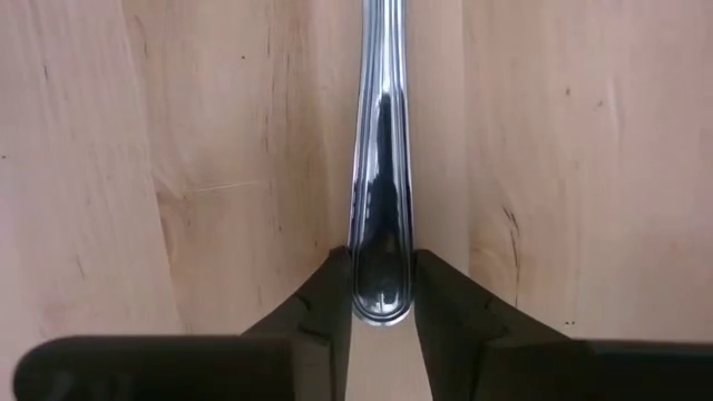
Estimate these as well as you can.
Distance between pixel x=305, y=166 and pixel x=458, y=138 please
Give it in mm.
35 mm
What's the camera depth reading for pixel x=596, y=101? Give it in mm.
81 mm
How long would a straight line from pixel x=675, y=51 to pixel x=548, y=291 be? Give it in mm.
61 mm
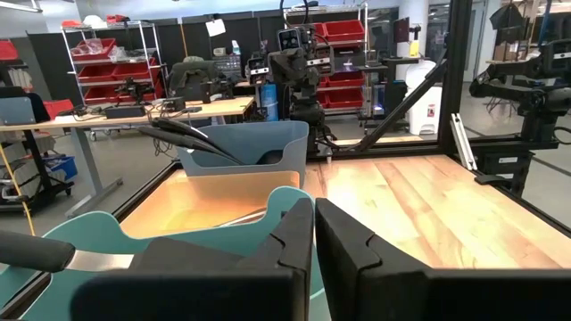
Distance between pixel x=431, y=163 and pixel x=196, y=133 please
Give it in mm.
539 mm
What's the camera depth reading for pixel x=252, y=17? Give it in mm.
3909 mm
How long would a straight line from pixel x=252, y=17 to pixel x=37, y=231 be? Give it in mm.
3358 mm
